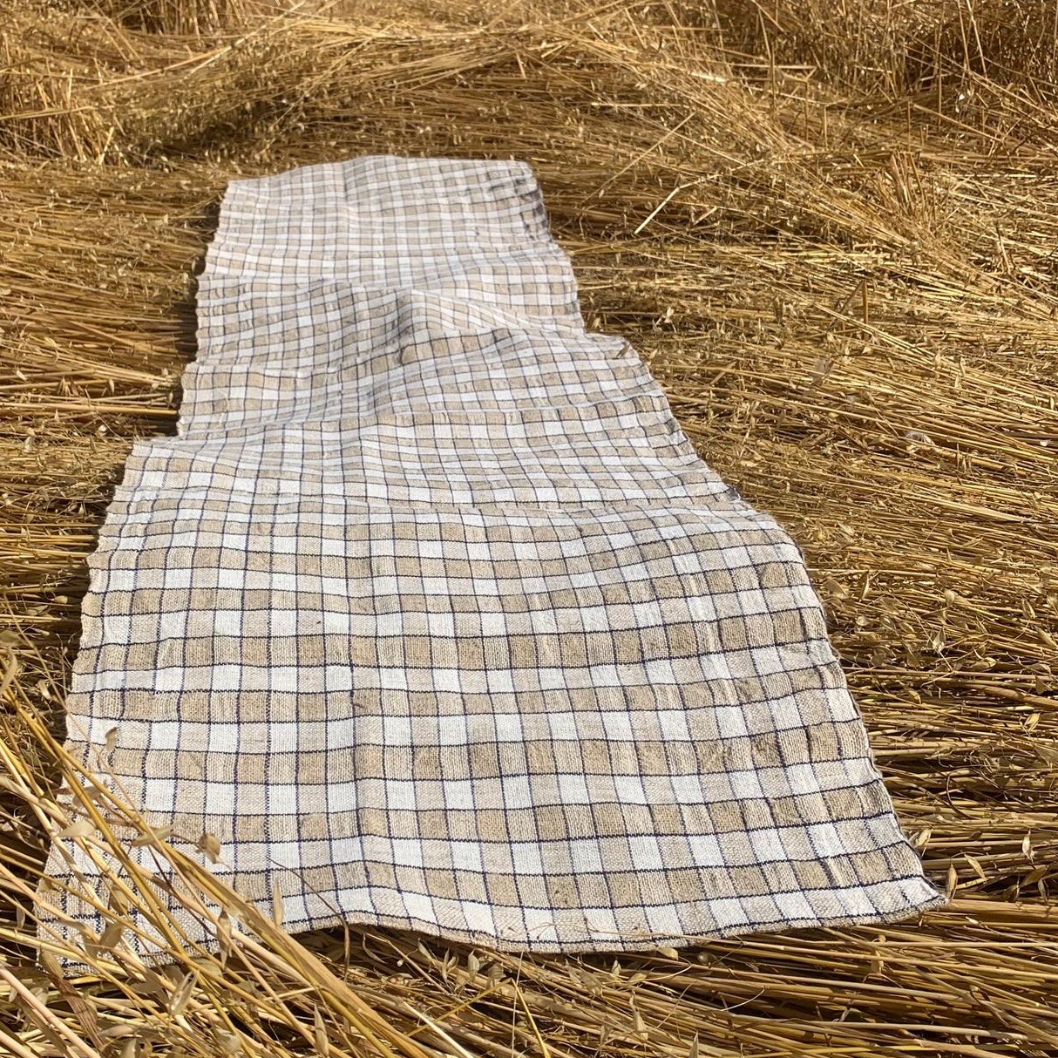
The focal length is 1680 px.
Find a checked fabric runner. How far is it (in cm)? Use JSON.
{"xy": [456, 606], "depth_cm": 171.6}
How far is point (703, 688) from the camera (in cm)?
169.9
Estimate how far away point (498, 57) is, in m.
2.280
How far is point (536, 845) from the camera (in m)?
1.663
